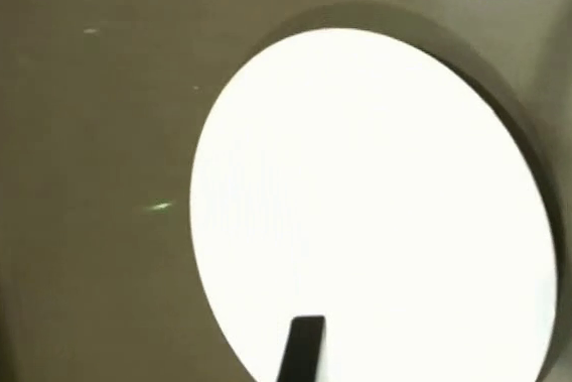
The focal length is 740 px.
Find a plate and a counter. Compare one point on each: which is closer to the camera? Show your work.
Plate: at (379, 211), depth ≈ 33.2 cm
Counter: at (66, 60), depth ≈ 43.9 cm
Depths: 33.2 < 43.9
Closer to the camera: plate
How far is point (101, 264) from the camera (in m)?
0.481
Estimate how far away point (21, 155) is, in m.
0.493
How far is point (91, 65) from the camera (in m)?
0.429
